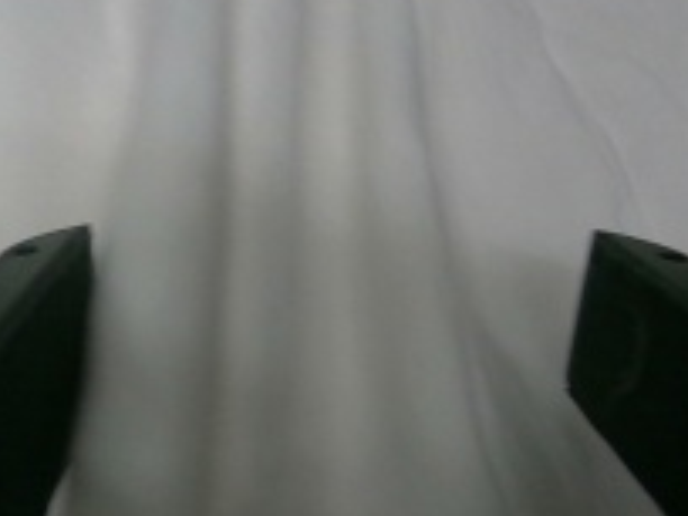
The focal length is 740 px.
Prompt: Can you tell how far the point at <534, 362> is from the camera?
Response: 10.1cm

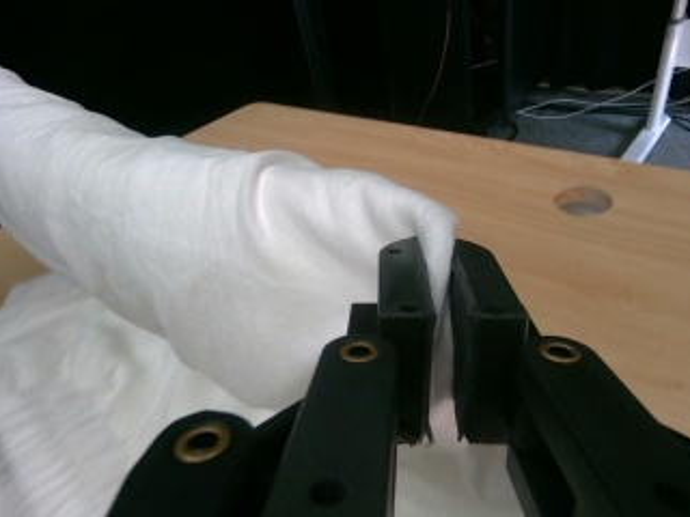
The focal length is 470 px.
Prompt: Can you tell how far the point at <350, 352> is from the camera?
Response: 7.3cm

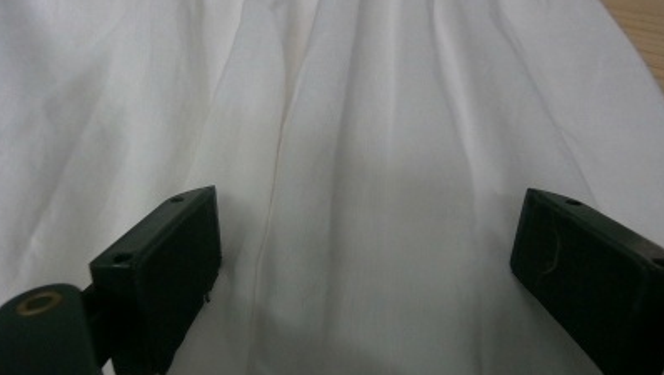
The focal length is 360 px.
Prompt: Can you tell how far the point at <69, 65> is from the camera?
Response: 14.5cm

